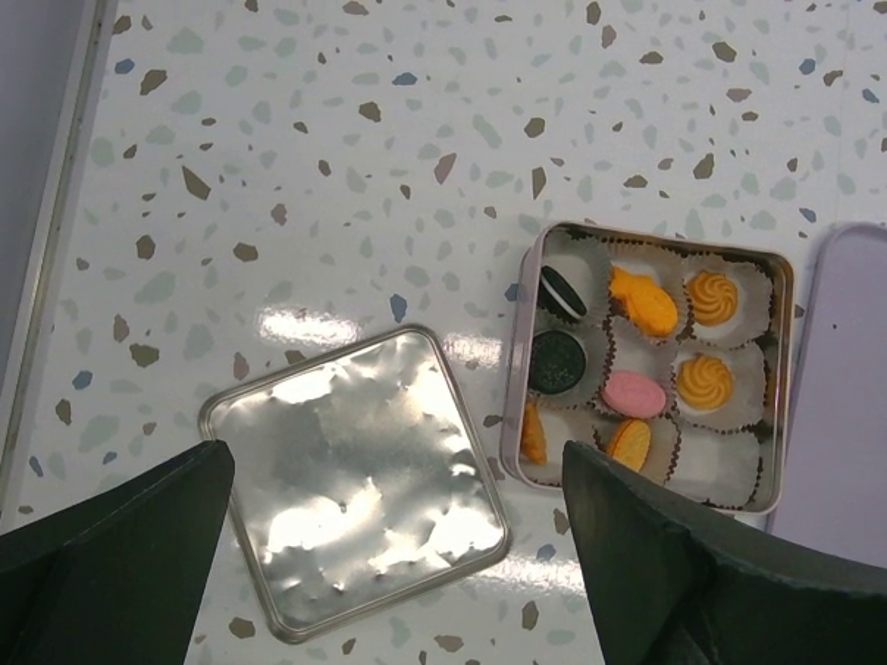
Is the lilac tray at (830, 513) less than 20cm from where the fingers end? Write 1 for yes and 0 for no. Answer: 0
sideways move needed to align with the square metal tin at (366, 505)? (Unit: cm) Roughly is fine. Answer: For the square metal tin at (366, 505): 3cm to the left.
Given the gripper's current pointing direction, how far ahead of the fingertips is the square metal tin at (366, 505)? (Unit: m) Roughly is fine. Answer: 0.12m forward.
